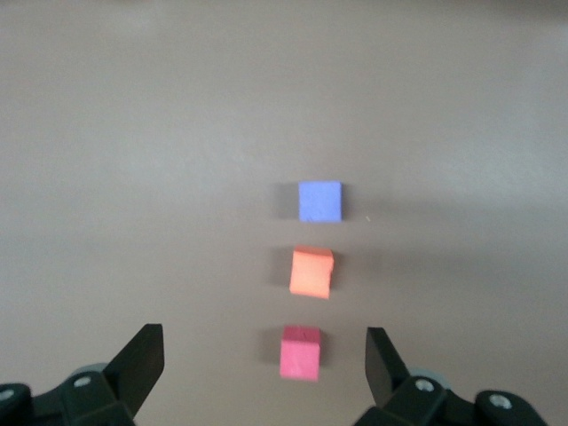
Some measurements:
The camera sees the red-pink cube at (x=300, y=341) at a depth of 0.55 meters.
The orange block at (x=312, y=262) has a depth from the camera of 0.53 meters.
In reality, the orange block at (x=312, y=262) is 0.06 meters wide.
